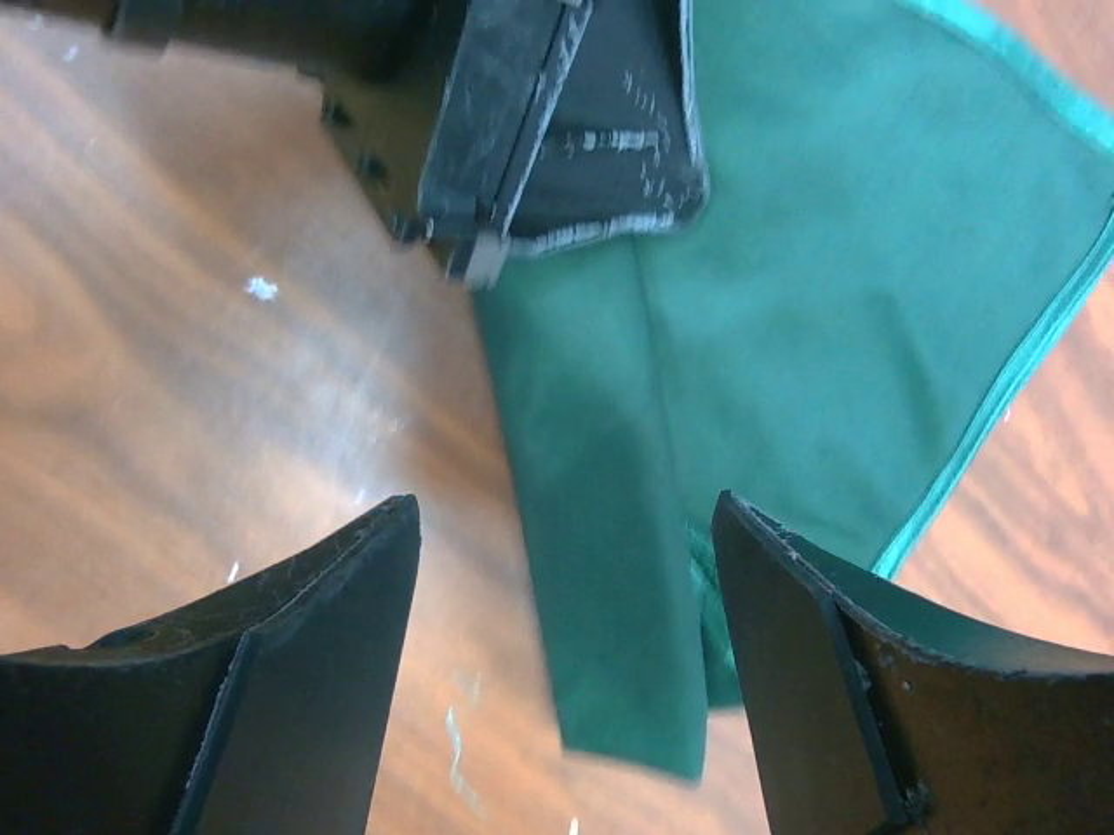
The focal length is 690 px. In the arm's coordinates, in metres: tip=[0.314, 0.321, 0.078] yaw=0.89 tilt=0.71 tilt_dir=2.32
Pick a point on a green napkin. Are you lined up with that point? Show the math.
Green napkin: at (813, 352)
Where the gripper would land if lowered vertically: (545, 460)
Gap right in the image ≈ 0.085 m
Gap up in the image ≈ 0.030 m
Image right, in the arm's axes = (cos(yaw), sin(yaw)) = (cos(0.89), sin(0.89)) = (0.629, 0.777)
Image up, in the arm's axes = (-sin(yaw), cos(yaw)) = (-0.777, 0.629)
Move = gap right · image right + gap up · image up = 0.085 · (0.629, 0.777) + 0.030 · (-0.777, 0.629) = (0.030, 0.085) m
Goal = tip + move = (0.314, 0.321) + (0.030, 0.085) = (0.344, 0.406) m
Distance to move = √(0.030² + 0.085²) = 0.090 m
Lined up (within 0.02 m)? 0.090 ≥ 0.02, so no
